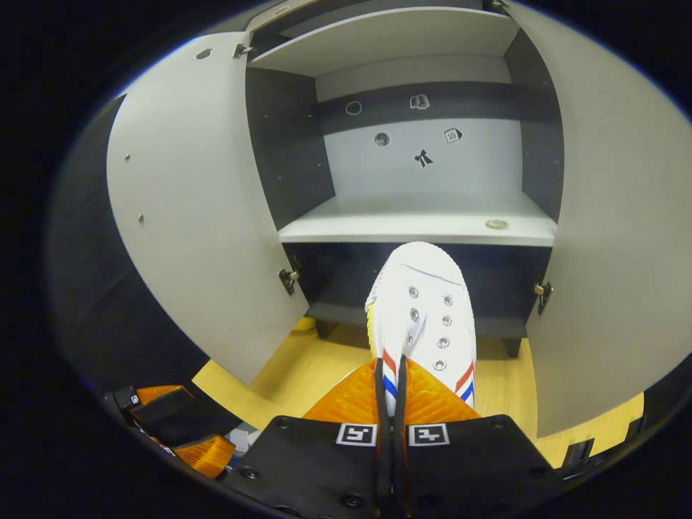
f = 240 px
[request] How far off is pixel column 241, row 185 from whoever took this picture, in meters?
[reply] 0.327 m
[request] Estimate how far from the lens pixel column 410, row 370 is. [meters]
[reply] 0.113 m
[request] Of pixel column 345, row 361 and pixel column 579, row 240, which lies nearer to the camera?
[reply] pixel column 579, row 240
